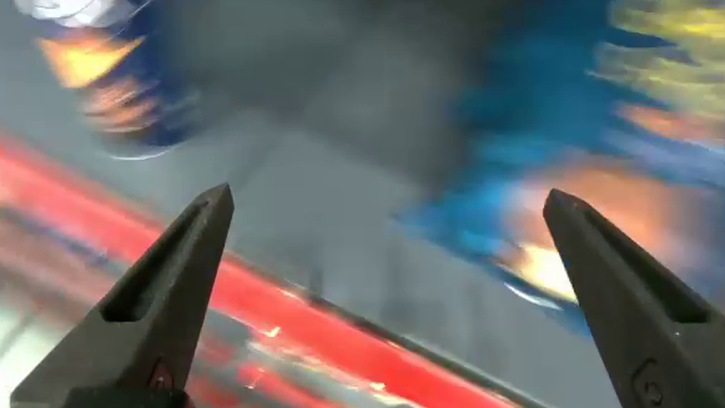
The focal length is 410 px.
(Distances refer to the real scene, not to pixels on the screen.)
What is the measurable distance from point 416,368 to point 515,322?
0.08 metres

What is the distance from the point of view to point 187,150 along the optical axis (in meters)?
0.32

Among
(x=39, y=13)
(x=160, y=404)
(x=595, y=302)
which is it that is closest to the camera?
(x=160, y=404)

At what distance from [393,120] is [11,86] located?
0.31m

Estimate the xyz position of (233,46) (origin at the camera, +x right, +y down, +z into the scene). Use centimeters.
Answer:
(-12.2, -14.9, 39.1)

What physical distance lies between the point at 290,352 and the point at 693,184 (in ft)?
0.94

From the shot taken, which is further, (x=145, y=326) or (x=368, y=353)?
(x=368, y=353)

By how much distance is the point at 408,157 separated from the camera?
1.192 feet

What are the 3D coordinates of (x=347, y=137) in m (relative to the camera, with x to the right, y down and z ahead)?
(-0.013, -0.058, 0.362)

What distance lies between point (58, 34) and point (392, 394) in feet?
0.95

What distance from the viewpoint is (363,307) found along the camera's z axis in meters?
0.28

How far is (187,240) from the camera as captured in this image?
9.5cm

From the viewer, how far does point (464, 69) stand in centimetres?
42.8

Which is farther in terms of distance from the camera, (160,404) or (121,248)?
(121,248)

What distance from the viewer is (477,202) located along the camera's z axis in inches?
11.27

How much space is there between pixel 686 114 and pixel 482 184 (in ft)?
0.41

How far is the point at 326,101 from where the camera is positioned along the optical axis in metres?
0.38

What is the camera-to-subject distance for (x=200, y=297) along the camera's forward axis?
9.8 cm

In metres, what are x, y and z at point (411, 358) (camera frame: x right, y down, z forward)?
(0.033, 0.106, 0.278)

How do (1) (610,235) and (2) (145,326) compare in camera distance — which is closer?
(2) (145,326)

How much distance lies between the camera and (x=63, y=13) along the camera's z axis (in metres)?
0.20

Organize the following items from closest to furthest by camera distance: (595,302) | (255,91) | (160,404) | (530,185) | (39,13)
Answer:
1. (160,404)
2. (595,302)
3. (39,13)
4. (530,185)
5. (255,91)

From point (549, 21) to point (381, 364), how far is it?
0.26 metres
